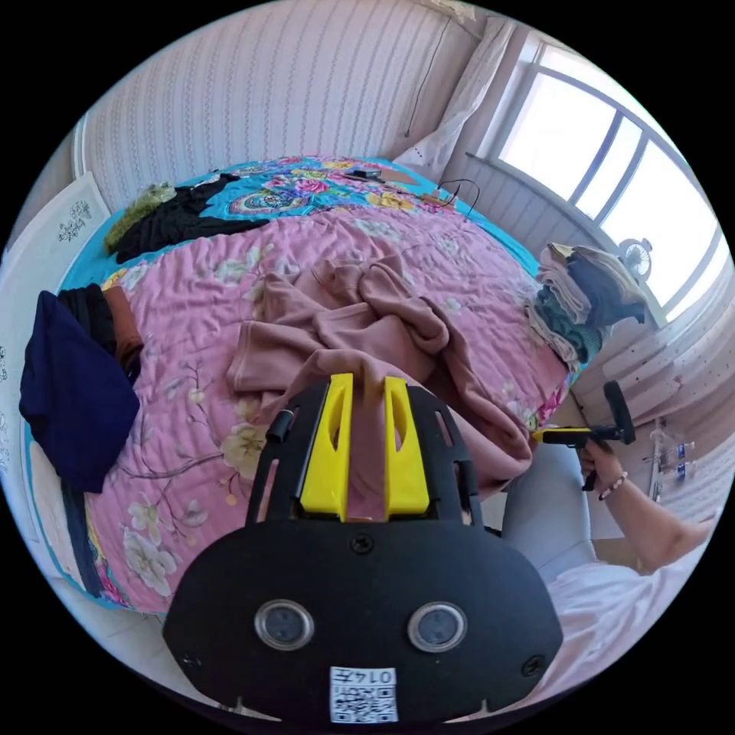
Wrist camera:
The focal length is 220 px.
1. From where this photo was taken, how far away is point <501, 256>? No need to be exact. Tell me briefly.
Looking through the camera, point <501, 256> is about 28 inches away.
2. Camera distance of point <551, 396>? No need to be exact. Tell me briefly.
From where the picture was taken, point <551, 396> is about 18 inches away.
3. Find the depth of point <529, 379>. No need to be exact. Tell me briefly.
In this image, the depth of point <529, 379> is roughly 17 inches.
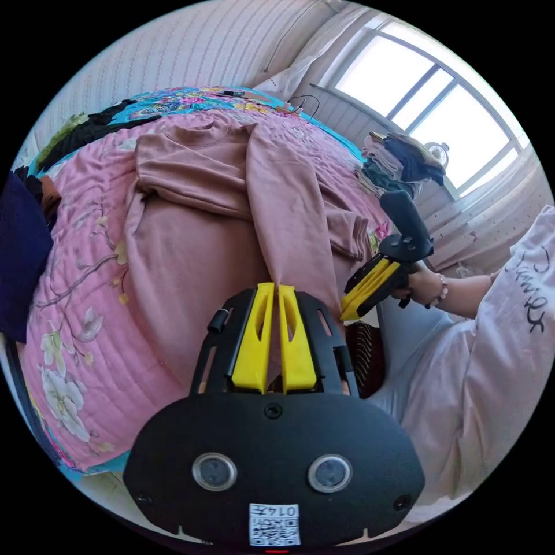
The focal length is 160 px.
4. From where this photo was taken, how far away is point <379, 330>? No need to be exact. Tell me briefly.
Looking through the camera, point <379, 330> is about 14 inches away.
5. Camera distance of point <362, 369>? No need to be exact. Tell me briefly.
From where the picture was taken, point <362, 369> is about 12 inches away.
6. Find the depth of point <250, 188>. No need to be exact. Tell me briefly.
In this image, the depth of point <250, 188> is roughly 9 inches.
